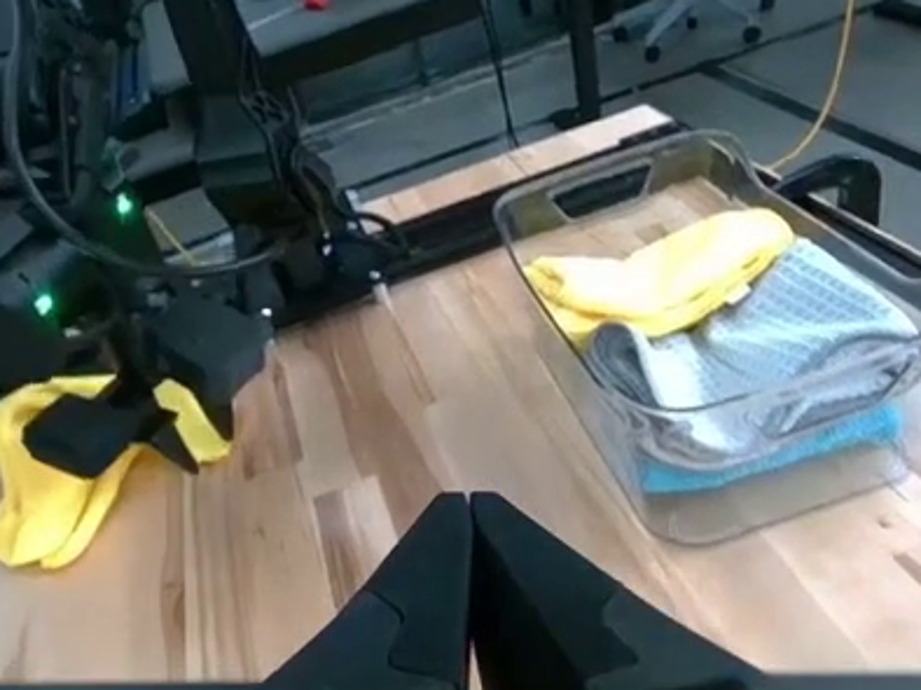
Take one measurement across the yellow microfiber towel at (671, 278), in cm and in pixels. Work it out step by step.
Actual size ≈ 13.8 cm
Endpoints: (550, 309), (784, 251)
Apparent size = √((784 - 550)² + (309 - 251)²) = 241 px
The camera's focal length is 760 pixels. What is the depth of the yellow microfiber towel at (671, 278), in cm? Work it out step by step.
Distance = focal length × actual size / apparent size = 760 × 13.8 / 241 = 43.5 cm
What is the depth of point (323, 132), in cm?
350.1
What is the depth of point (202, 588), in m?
0.45
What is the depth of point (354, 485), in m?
0.49
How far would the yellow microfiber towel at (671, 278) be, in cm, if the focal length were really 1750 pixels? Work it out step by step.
Distance = focal length × actual size / apparent size = 1750 × 13.8 / 241 = 100.2 cm
